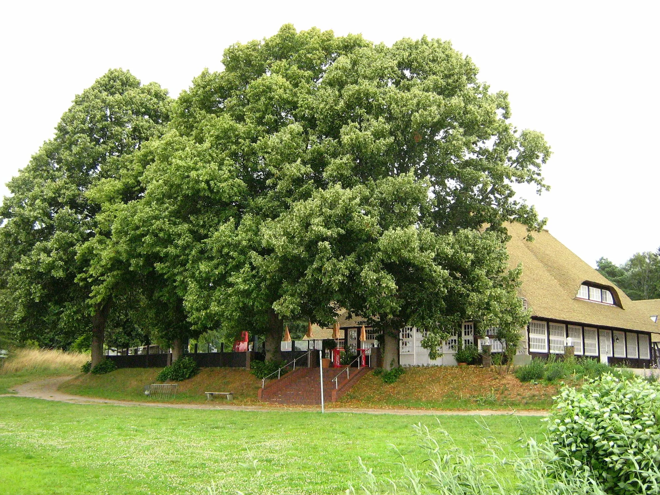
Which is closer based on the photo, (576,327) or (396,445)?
(396,445)

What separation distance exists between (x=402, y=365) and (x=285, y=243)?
12836 mm

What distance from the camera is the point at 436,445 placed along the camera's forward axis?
6303 millimetres

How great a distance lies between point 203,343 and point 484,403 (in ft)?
148

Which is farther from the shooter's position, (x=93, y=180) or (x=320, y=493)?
(x=93, y=180)

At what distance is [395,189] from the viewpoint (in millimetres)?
21486

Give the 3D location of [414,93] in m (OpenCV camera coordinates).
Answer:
(3.24, -5.86, 22.31)

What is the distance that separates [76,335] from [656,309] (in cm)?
4777

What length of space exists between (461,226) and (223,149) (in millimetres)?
11015

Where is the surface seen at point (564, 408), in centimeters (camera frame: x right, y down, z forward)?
(279, 192, 699)

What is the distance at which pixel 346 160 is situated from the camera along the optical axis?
22071mm

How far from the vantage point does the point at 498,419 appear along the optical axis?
16669 mm

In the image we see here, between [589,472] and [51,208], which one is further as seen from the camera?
[51,208]

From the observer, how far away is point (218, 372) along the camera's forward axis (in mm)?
31876

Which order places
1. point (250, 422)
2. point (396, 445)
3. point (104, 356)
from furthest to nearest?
point (104, 356), point (250, 422), point (396, 445)

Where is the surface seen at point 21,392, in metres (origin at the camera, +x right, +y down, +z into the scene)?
(-17.22, 8.10, 32.63)

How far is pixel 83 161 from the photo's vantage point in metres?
33.3

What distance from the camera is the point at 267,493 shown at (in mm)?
8132

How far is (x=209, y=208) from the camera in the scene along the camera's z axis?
25.7 meters

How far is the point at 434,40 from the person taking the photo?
25.0 m

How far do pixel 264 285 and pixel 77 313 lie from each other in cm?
1536

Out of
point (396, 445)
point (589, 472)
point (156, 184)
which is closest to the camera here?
point (589, 472)

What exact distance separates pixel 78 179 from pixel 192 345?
1401 inches
